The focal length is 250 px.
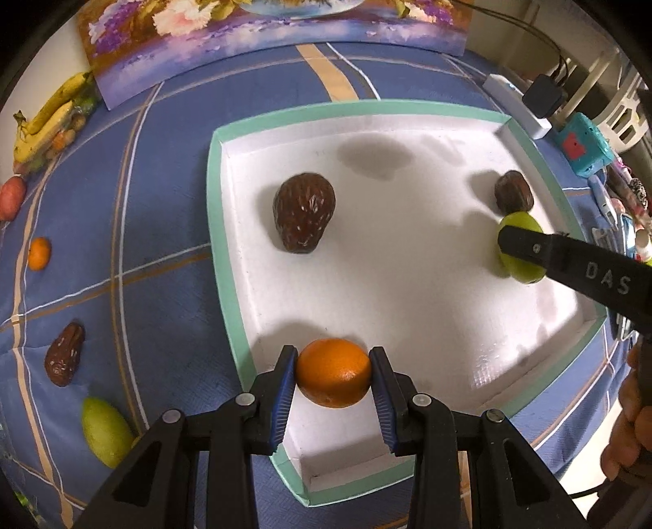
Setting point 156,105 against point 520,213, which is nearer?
point 520,213

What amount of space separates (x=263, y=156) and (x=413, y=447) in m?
0.188

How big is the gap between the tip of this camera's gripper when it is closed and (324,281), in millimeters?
39

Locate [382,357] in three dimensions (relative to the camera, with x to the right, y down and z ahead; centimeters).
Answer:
(2.3, 3.1, 10.4)

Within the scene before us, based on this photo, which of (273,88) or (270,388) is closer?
(270,388)

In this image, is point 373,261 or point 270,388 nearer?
point 270,388

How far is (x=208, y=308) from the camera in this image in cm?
13.6

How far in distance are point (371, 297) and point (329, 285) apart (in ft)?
0.080

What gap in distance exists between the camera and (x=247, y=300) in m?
0.133

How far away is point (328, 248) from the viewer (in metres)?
0.146

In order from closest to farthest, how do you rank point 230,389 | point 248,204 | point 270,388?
1. point 270,388
2. point 230,389
3. point 248,204

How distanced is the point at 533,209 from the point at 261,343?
0.843 feet

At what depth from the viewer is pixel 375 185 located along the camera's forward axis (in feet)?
0.524

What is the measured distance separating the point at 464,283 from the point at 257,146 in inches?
6.83

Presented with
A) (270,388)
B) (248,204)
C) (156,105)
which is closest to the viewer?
(270,388)

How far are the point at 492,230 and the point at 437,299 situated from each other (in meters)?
0.079

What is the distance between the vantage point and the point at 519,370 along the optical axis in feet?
0.445

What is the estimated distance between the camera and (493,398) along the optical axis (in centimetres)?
13.0

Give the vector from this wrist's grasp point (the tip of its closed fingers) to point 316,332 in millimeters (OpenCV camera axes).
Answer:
(-7, -10, 4)

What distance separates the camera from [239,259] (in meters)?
0.140

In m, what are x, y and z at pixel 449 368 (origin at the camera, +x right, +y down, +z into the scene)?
(0.073, 0.050, 0.134)

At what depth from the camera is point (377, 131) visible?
173 mm

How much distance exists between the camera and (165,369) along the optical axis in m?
0.124

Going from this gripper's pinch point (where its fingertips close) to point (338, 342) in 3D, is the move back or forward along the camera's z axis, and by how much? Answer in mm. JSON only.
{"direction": "back", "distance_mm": 22}

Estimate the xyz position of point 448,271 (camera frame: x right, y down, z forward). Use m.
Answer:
(0.077, -0.009, 0.148)

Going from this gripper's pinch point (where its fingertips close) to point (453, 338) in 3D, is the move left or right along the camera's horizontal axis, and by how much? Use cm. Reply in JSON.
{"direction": "right", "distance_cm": 7.7}

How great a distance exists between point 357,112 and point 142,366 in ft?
0.771
